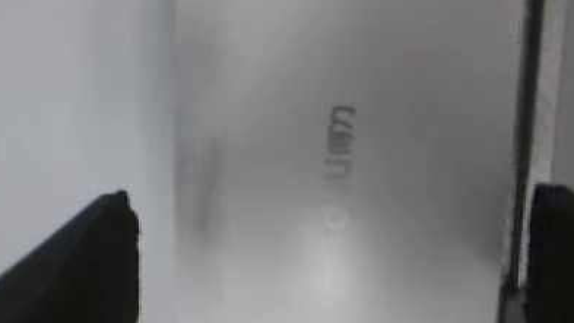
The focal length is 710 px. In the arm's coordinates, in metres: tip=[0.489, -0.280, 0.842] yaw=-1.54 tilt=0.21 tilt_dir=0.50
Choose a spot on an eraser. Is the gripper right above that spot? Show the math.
Eraser: pixel (357, 114)
Going straight down, the gripper lands at: (333, 215)
Offset right in the picture: about 0.004 m
Offset up in the picture: about 0.019 m
Picture right, in the arm's axes = (cos(yaw), sin(yaw)) = (cos(-1.54), sin(-1.54)) = (0.031, -1.000)
Picture up, in the arm's axes = (-sin(yaw), cos(yaw)) = (1.000, 0.031)
Move = offset right * picture right + offset up * picture up = 0.004 * (0.031, -1.000) + 0.019 * (1.000, 0.031) = (0.019, -0.003) m
Target = tip + move = (0.489, -0.280) + (0.019, -0.003) = (0.508, -0.283) m
Distance to move = sqrt(0.019^2 + (-0.003)^2) = 0.019 m
Lined up (within 0.02 m)? 0.019 < 0.02, so yes
